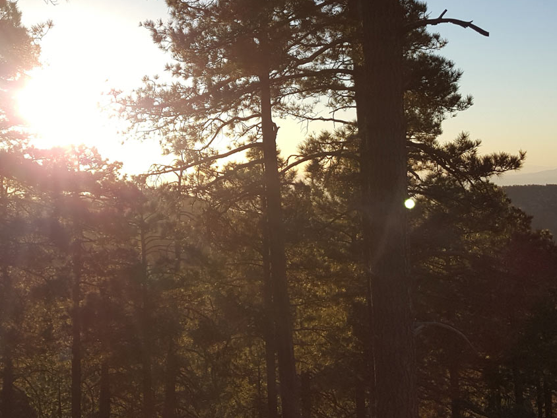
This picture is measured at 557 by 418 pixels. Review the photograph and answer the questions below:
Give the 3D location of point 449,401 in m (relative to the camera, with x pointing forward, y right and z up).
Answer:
(22.82, 5.25, -5.96)

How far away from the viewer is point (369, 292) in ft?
28.2

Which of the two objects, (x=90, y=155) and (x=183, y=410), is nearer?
(x=90, y=155)

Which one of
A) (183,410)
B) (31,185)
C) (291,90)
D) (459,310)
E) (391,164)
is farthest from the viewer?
(183,410)

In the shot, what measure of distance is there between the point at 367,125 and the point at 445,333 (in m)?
16.4

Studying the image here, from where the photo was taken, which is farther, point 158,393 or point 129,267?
point 158,393

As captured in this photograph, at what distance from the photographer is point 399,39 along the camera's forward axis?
8.31m

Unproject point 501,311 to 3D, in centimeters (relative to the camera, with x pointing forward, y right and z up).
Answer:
(2262, 682, -313)

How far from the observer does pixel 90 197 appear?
2028 centimetres

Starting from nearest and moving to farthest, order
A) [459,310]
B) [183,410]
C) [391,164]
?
[391,164], [459,310], [183,410]

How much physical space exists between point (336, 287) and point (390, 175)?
46.2 feet

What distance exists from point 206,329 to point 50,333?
5602 mm

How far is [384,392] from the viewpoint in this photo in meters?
8.21

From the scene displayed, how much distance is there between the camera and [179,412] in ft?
89.4

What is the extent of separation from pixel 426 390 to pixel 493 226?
840 centimetres

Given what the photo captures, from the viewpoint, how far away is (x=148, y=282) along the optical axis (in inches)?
887

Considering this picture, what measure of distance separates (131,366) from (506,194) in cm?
1317

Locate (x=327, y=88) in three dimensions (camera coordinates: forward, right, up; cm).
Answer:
(1432, 97, 247)

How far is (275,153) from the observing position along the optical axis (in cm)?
1495

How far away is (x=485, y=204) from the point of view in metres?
14.7

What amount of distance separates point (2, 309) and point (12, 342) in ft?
4.73

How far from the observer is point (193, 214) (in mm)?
14867

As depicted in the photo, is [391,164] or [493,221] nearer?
[391,164]
